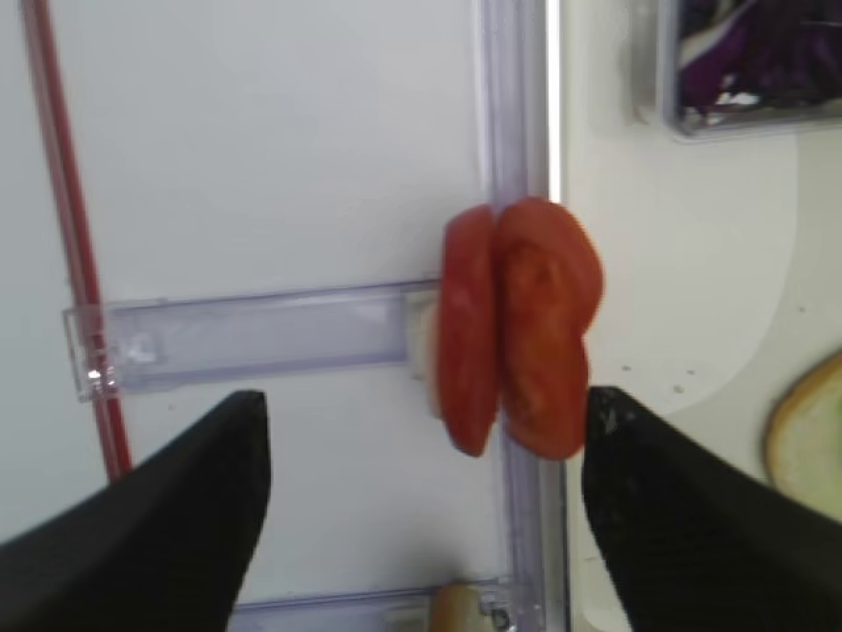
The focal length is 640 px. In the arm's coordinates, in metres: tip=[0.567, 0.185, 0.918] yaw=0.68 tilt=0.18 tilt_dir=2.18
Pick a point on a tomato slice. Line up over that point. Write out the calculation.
Tomato slice: at (466, 362)
Going straight down, the gripper lands at: (419, 314)
Offset right in the picture ≈ 0.014 m
Offset up in the picture ≈ -0.011 m
Picture right, in the arm's axes = (cos(yaw), sin(yaw)) = (cos(0.68), sin(0.68)) = (0.778, 0.629)
Picture up, in the arm's axes = (-sin(yaw), cos(yaw)) = (-0.629, 0.778)
Move = offset right × picture right + offset up × picture up = 0.014 × (0.778, 0.629) + (-0.011) × (-0.629, 0.778) = (0.018, 0.000) m
New position = tip + move = (0.567, 0.185) + (0.018, 0.000) = (0.585, 0.185) m
Distance to move = √(0.018² + 0.000²) = 0.018 m
Lined up before the move (within 0.02 m)? 0.018 < 0.02, so yes
